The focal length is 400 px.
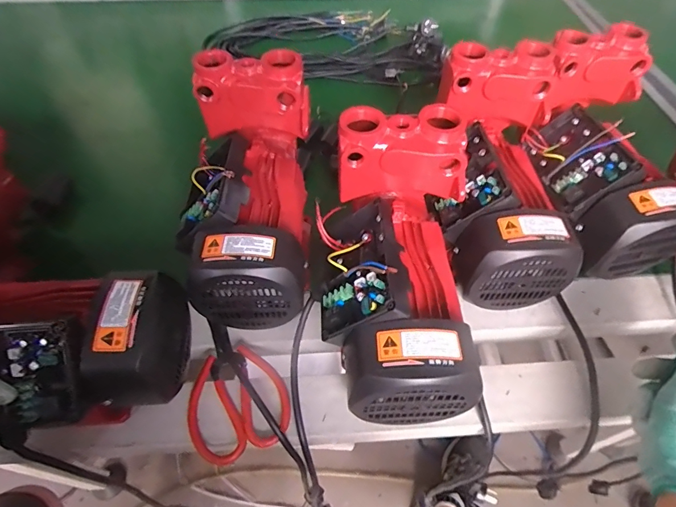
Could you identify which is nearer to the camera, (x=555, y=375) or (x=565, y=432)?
(x=555, y=375)

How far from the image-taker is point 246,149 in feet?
1.477

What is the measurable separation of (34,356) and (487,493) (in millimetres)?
732

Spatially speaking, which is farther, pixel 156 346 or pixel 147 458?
pixel 147 458

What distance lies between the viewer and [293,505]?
0.988m

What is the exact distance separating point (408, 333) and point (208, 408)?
0.756 feet

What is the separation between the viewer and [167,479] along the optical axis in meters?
1.031

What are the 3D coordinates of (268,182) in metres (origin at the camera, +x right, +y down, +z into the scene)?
(-0.078, -0.080, 0.454)

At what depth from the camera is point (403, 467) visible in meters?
1.022

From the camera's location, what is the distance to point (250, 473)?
1023 mm

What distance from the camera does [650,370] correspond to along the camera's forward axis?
37.1cm

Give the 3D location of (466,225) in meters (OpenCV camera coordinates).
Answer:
(0.138, -0.029, 0.429)

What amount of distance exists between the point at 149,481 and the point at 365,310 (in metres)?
0.999

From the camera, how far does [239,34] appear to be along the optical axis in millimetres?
846

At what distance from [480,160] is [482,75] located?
0.296 feet

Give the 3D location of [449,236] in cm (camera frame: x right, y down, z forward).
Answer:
(12.2, -1.8, 44.0)

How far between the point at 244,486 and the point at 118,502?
0.985 feet

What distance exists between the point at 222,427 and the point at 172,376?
7.5 centimetres

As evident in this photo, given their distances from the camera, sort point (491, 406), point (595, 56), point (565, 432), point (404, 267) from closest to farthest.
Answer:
1. point (404, 267)
2. point (491, 406)
3. point (595, 56)
4. point (565, 432)

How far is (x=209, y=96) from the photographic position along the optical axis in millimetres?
426

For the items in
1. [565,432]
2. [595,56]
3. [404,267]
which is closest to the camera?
[404,267]

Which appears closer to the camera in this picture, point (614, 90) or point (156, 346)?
point (156, 346)

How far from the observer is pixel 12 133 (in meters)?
0.443
